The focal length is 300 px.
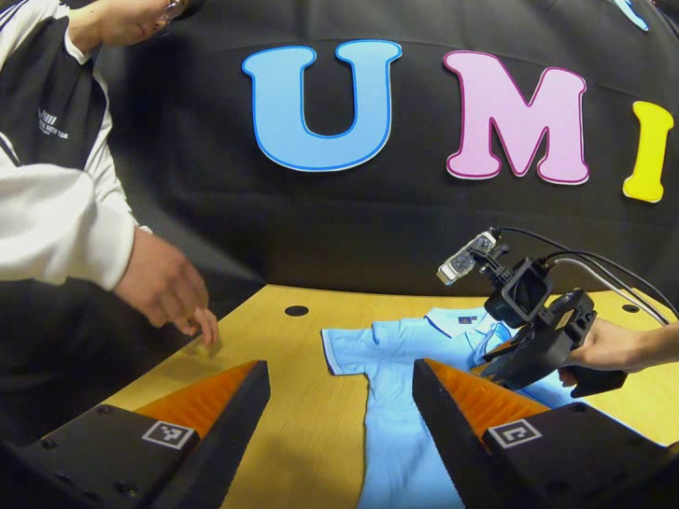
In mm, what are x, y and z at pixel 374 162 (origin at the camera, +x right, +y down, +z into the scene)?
(68, -201, 555)

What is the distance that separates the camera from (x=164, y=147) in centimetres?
59.8

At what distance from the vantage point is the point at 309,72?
49.1 cm

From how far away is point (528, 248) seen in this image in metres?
0.585

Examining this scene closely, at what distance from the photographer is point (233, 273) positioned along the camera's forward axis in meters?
0.746

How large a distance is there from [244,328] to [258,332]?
0.032 metres

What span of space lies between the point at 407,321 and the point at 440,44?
0.652m

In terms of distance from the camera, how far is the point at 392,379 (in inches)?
15.54

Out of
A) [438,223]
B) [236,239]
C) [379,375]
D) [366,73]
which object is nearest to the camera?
[379,375]

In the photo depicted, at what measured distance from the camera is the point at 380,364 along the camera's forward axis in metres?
0.442

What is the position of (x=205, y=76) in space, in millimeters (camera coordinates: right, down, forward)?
(-305, -442, 513)

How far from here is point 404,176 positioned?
1.834 feet

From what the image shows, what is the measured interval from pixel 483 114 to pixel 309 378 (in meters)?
0.605

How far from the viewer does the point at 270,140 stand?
22.02 inches

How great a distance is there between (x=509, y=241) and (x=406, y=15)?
59.8cm

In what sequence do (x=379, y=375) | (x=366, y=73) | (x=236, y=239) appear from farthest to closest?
(x=236, y=239), (x=366, y=73), (x=379, y=375)

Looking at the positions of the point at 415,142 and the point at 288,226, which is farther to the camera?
the point at 288,226

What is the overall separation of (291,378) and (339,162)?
44.1cm

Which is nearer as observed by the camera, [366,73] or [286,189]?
[366,73]

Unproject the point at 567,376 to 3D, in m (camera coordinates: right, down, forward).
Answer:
(0.255, 0.167, 0.241)

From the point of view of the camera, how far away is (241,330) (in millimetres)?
532

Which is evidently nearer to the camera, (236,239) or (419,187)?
(419,187)

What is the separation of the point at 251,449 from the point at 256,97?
666 millimetres
